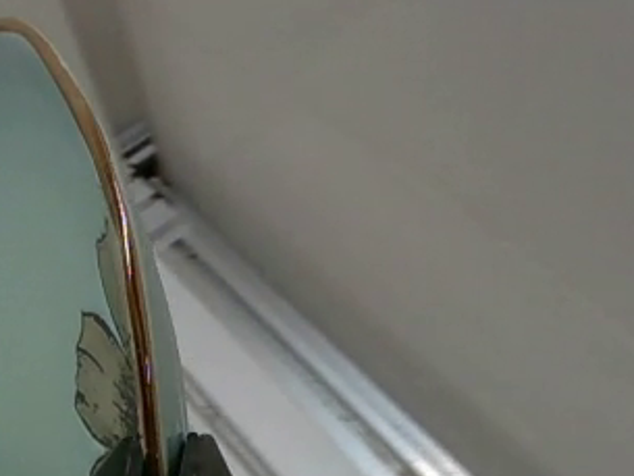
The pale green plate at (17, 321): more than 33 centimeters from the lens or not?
No
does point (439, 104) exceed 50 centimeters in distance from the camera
No
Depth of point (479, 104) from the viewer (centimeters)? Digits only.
30.4
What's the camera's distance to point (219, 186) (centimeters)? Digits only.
54.3
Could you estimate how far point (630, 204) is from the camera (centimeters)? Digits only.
27.2
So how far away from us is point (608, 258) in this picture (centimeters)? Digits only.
29.4
